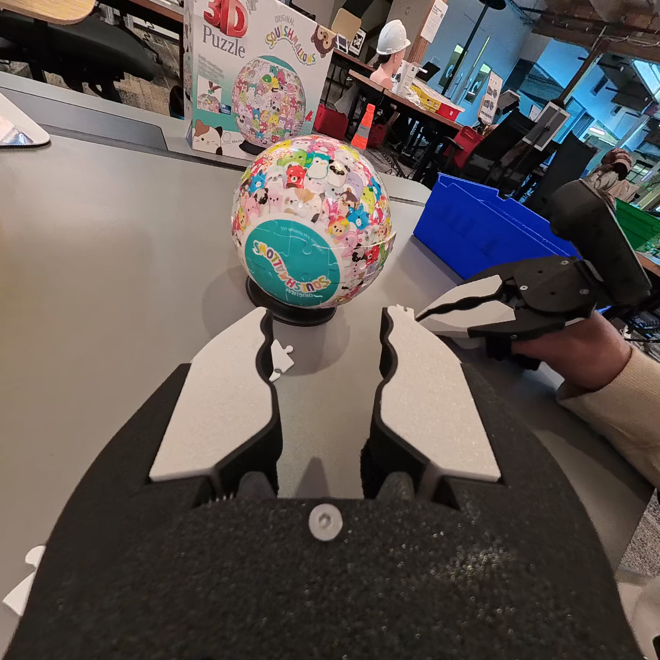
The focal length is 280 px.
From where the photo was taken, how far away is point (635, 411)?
25.2 centimetres

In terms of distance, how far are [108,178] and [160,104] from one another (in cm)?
308.3

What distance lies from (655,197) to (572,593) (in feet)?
21.135

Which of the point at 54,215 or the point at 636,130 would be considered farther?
the point at 636,130

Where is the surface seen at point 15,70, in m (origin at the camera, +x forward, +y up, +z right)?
(1.802, 1.686, -2.044)

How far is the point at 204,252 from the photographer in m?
0.271

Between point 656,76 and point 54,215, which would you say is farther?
point 656,76

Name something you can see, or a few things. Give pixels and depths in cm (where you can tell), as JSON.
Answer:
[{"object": "blue plastic bin", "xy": [482, 232], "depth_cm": 40.3}, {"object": "cardboard box", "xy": [257, 78], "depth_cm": 39.6}, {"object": "glossy puzzle ball", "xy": [312, 221], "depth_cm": 16.7}, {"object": "low black ring stand", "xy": [296, 316]}]

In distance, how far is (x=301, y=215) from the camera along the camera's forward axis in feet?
0.546

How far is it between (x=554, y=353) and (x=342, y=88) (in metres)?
6.013

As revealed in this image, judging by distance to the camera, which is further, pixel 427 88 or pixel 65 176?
pixel 427 88

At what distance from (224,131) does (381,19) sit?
21.992 ft

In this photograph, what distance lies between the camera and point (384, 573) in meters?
0.043

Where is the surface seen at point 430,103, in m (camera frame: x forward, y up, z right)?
(2.640, 2.162, 0.955)

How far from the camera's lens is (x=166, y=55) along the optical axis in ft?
11.717

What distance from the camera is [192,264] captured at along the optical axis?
25.3 cm

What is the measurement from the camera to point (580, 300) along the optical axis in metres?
0.227

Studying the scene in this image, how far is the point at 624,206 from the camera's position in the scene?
1.232 m
